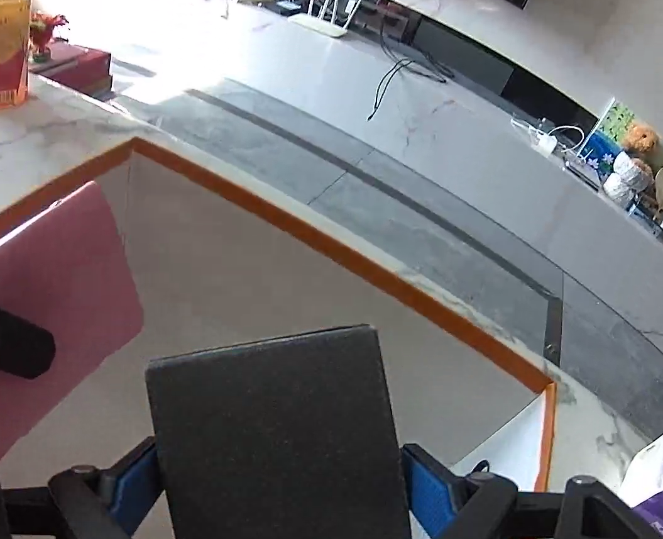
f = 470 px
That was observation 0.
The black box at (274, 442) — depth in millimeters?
118
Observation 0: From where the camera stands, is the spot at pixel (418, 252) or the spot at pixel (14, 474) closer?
spot at pixel (14, 474)
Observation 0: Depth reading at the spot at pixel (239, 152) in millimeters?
1343
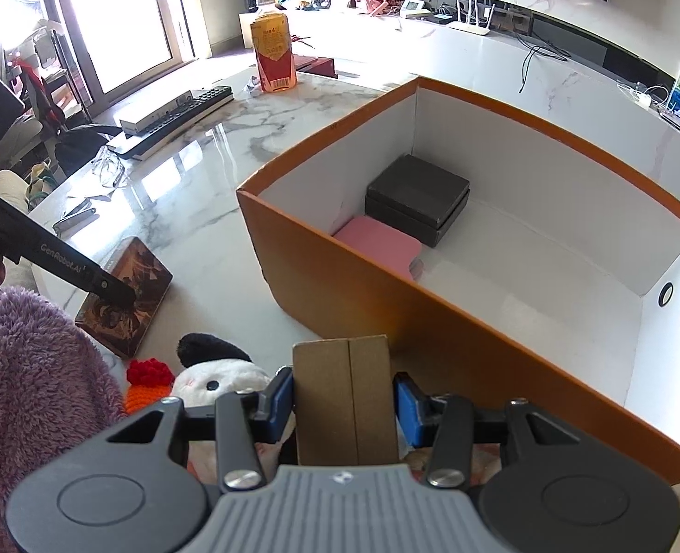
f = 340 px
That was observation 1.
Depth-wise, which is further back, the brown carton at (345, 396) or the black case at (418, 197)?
black case
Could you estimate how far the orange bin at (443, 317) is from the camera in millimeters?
138
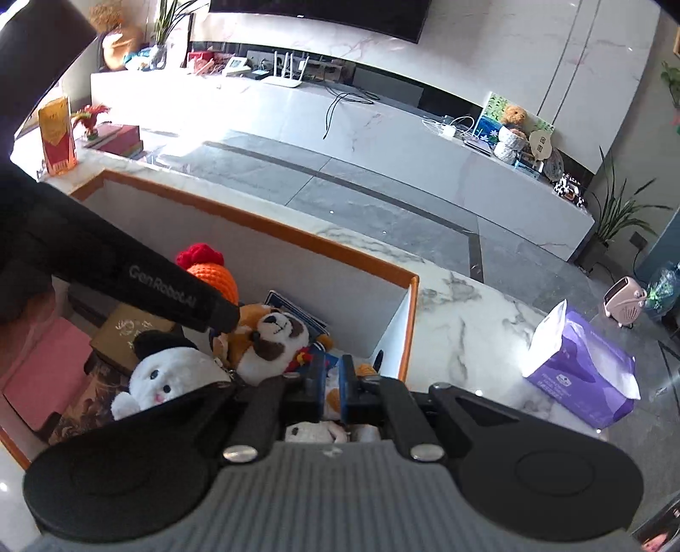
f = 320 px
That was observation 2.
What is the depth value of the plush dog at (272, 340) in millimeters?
217
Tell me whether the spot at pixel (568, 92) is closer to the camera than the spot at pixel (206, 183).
no
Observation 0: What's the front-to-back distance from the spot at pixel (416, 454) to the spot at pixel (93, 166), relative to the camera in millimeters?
136
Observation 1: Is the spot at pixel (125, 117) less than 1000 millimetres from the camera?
yes
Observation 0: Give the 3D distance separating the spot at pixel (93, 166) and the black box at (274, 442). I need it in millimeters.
218
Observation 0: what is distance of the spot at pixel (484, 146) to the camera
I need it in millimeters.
1478
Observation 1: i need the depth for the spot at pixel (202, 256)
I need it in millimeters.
315
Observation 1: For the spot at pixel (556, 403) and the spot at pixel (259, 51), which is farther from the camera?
spot at pixel (259, 51)
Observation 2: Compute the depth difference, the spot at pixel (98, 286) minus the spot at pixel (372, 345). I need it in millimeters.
-171
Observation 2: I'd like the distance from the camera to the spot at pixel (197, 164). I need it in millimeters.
1278
